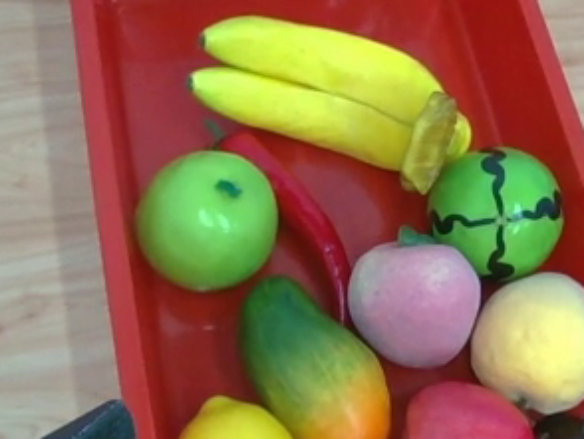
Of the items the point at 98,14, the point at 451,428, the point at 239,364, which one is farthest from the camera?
the point at 98,14

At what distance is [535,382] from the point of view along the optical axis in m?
0.41

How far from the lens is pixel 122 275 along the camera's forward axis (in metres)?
0.41

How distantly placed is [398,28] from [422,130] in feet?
0.64

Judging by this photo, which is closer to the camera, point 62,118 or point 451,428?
point 451,428

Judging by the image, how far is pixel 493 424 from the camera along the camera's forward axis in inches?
15.40

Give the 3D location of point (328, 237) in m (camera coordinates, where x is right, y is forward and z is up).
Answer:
(0.023, 0.481, -0.012)

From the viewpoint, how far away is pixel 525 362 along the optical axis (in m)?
0.41

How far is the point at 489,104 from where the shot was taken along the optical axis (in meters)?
0.56

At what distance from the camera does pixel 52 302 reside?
0.48 metres

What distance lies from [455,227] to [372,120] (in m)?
0.10

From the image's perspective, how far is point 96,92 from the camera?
460 mm

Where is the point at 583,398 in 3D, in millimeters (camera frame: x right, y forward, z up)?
(167, 423, -102)

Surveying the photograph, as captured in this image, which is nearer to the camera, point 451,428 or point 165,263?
point 451,428

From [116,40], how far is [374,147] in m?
0.20

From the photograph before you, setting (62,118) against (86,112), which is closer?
(86,112)

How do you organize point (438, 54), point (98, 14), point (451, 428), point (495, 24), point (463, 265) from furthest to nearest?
point (438, 54) → point (495, 24) → point (98, 14) → point (463, 265) → point (451, 428)

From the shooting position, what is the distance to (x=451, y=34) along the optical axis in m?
0.59

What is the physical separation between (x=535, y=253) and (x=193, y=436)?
0.22m

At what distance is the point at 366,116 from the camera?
51.0 cm

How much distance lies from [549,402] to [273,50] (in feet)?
0.88

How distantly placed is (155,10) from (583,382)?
1.270 feet

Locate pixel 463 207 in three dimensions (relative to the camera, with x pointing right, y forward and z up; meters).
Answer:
(0.100, 0.448, 0.007)
